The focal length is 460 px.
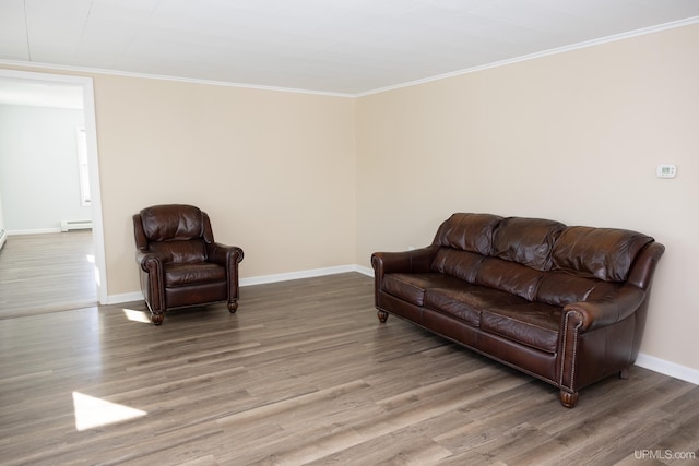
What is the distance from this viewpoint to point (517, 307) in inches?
131

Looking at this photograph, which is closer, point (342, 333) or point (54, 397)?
point (54, 397)

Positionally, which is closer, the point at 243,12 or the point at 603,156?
the point at 243,12

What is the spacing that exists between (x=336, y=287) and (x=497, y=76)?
3000 mm

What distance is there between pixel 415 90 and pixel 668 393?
3804 millimetres

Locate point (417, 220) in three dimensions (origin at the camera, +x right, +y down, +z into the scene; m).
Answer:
(0.81, -0.14, 5.48)

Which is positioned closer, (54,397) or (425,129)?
(54,397)

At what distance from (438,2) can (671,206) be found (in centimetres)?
216

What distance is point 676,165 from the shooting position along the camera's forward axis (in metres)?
3.20

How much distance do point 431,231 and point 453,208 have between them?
433mm

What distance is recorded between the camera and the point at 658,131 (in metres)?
3.28

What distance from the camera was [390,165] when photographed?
5.85 meters

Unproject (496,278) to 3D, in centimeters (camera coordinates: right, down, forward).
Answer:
(124, 39, 386)

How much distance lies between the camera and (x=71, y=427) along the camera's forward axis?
2.61 m

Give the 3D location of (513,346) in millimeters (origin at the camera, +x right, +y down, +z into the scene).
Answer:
(1117, 772, 3117)

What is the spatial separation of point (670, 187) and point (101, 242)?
5.21m

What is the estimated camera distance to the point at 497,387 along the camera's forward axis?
3.12m

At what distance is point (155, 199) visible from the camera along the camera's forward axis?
16.9ft

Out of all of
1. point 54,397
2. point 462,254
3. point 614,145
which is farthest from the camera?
point 462,254

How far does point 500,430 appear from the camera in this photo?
2.61m

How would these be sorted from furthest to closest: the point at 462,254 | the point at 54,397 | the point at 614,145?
the point at 462,254 > the point at 614,145 > the point at 54,397

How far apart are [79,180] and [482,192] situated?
9031 millimetres

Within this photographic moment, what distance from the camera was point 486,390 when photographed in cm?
309
